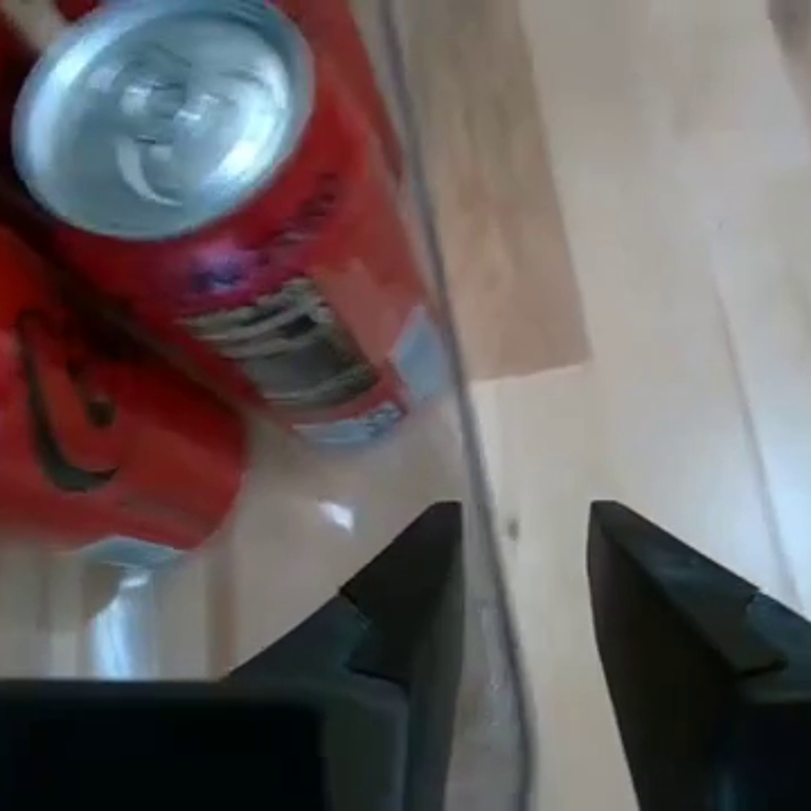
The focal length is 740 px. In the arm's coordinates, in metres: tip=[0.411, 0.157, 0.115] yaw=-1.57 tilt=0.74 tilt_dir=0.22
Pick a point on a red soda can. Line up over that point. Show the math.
Red soda can: pixel (201, 167)
Where the gripper would land: (564, 606)
Gap right in the image ≈ -0.052 m
Gap up in the image ≈ 0.060 m
Image right, in the arm's axes = (cos(yaw), sin(yaw)) = (cos(-1.57), sin(-1.57)) = (0.001, -1.000)
Image up, in the arm's axes = (-sin(yaw), cos(yaw)) = (1.000, 0.001)
Move = gap right × image right + gap up × image up = -0.052 × (0.001, -1.000) + 0.060 × (1.000, 0.001) = (0.060, 0.052) m
Goal = tip + move = (0.411, 0.157) + (0.060, 0.052) = (0.471, 0.209) m
Distance to move = √(0.060² + 0.052²) = 0.079 m
Already lined up (within 0.02 m)? 0.079 ≥ 0.02, so no
